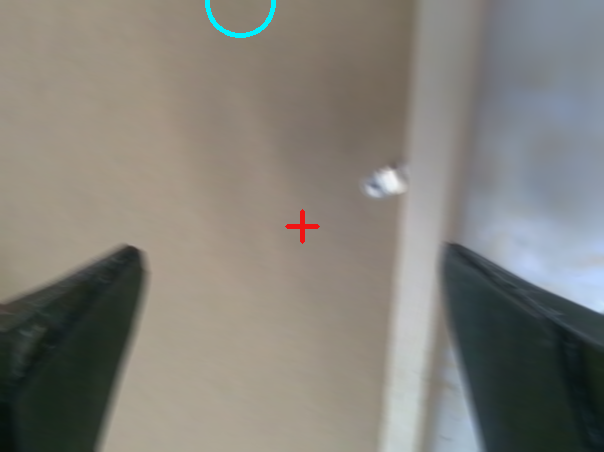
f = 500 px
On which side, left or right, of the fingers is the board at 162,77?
left

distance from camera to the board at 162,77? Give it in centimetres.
22.6

